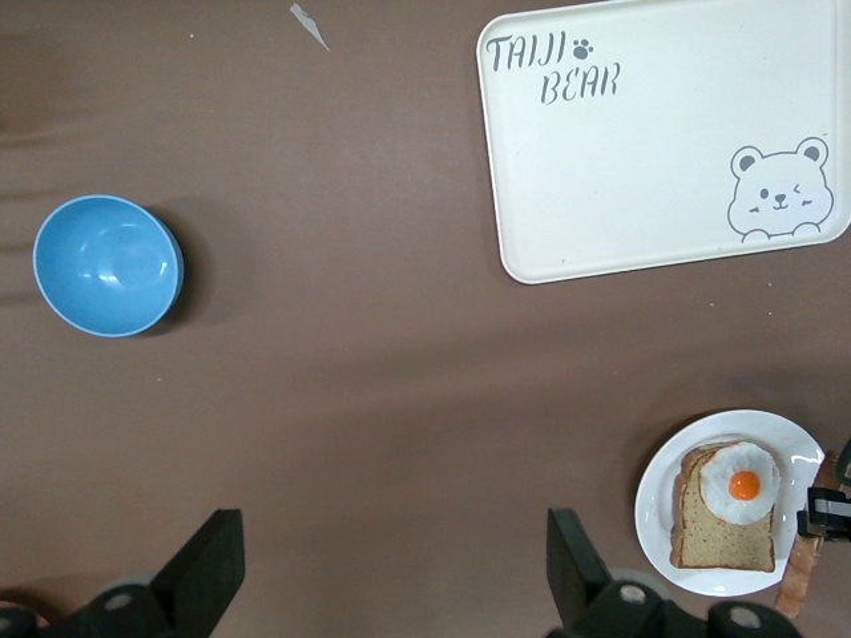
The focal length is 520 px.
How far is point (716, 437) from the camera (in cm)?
57.4
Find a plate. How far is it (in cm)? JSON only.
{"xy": [799, 457], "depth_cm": 57.4}
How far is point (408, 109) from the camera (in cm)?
52.3
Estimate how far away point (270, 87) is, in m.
0.515
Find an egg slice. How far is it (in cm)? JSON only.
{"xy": [739, 479], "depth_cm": 55.9}
